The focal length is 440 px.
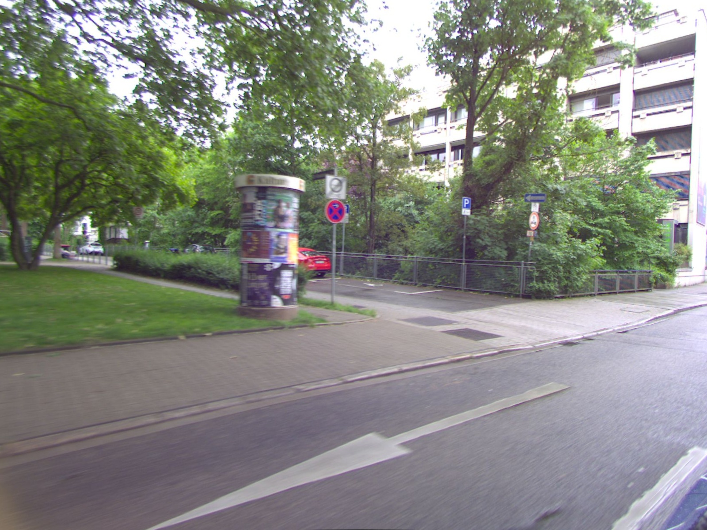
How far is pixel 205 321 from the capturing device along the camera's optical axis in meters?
7.86

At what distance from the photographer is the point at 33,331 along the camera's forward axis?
632 cm

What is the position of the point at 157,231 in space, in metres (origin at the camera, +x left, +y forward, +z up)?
(19.12, 43.21, 3.19)

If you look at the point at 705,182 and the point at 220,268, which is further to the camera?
the point at 705,182

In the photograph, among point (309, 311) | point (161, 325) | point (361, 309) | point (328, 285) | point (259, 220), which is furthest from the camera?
point (328, 285)

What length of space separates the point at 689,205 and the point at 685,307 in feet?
66.2

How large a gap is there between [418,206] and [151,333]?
24.6 meters

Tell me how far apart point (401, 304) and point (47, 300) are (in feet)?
27.6

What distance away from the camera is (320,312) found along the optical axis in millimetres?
10304

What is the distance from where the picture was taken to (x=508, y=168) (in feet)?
56.0

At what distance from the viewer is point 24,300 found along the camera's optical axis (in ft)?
30.1

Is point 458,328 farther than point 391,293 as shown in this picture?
No

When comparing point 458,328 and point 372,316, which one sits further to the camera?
point 372,316

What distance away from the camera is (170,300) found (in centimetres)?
1006

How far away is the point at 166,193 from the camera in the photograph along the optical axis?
66.6ft

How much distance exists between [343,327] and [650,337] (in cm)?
650

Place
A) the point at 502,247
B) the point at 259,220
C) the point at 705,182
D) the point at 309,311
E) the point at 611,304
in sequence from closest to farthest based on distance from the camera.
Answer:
the point at 259,220
the point at 309,311
the point at 611,304
the point at 502,247
the point at 705,182

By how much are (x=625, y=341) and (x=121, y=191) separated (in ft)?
82.3

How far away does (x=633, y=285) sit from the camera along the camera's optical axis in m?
21.3

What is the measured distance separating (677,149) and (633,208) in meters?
13.4

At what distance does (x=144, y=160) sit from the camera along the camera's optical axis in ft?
74.0

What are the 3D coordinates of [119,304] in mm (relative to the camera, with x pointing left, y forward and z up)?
(4847, 9190, -794)

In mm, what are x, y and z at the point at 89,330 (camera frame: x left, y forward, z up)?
(4028, 6781, -957)
